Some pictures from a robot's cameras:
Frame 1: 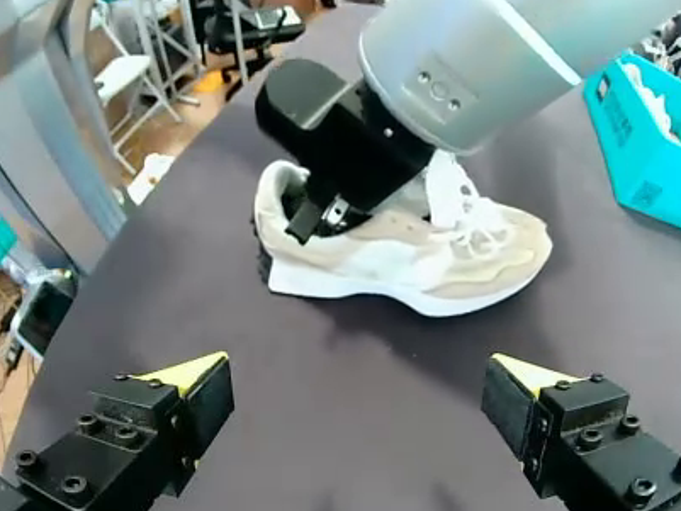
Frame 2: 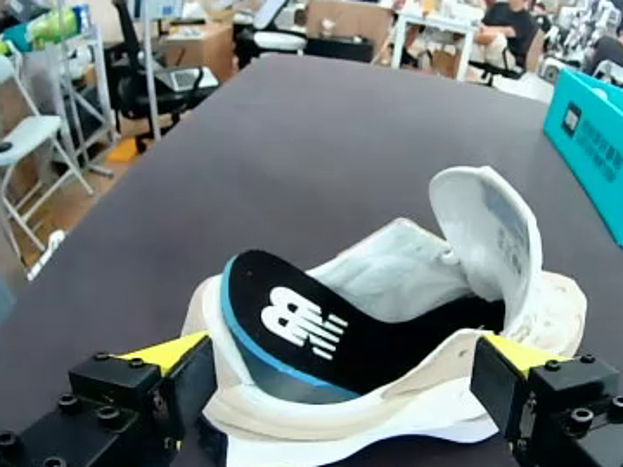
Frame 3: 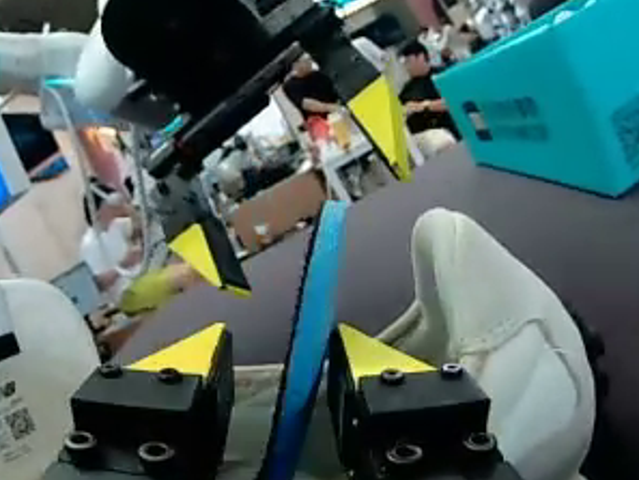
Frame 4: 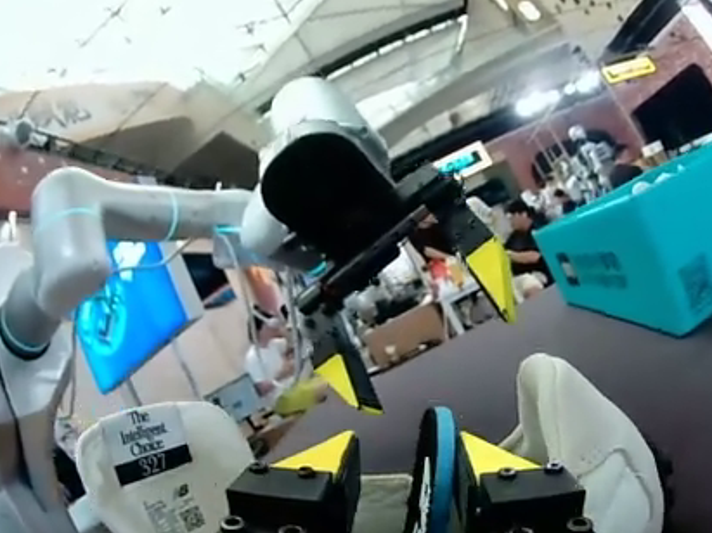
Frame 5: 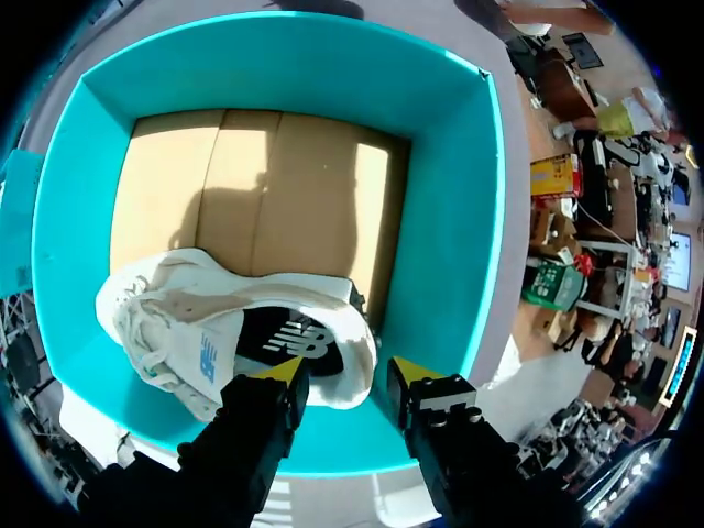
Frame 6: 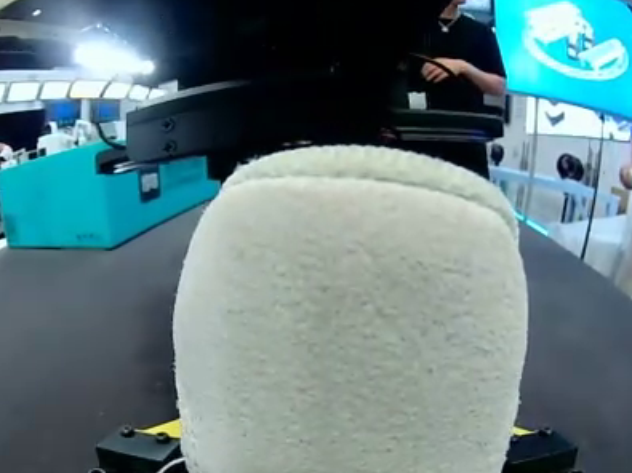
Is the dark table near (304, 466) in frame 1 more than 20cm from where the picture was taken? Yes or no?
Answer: yes
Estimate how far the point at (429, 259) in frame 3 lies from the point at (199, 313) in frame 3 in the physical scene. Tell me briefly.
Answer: I get 62.9cm.
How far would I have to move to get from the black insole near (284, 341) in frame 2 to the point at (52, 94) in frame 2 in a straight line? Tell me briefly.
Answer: Around 196.5cm.
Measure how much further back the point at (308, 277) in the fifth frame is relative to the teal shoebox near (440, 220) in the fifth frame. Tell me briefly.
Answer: 5.2cm more distance.
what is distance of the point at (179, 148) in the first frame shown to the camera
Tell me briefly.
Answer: It's 160.2cm away.
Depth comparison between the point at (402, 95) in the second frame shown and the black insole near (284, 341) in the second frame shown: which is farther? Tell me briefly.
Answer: My answer is the point at (402, 95) in the second frame shown.
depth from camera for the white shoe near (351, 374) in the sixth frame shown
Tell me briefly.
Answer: It's 4.1cm away.
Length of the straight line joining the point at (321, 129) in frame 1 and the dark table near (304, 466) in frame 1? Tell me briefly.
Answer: They're about 26.0cm apart.
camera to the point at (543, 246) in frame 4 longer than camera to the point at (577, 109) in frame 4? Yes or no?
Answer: no
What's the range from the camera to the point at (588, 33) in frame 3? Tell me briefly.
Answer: 26.5cm.
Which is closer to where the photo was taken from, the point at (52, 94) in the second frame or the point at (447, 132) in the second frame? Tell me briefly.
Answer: The point at (447, 132) in the second frame sits closer.
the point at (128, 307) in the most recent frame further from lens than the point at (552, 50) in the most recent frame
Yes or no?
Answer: no
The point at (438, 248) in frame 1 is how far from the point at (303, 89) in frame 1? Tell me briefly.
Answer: Around 16.4cm, point to point.
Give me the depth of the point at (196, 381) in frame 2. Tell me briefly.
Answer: I'd say 9.5cm.
